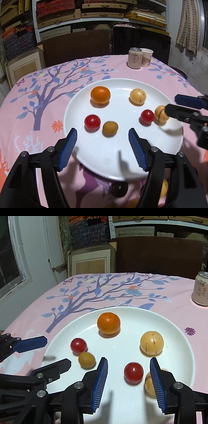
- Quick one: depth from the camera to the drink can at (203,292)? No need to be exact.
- 27 centimetres.
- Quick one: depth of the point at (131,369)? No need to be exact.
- 17 centimetres.
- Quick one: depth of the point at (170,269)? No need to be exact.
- 103 centimetres.
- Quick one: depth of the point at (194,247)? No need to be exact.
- 80 centimetres.
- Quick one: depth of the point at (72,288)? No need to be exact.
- 54 centimetres.
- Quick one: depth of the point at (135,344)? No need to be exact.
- 24 centimetres.
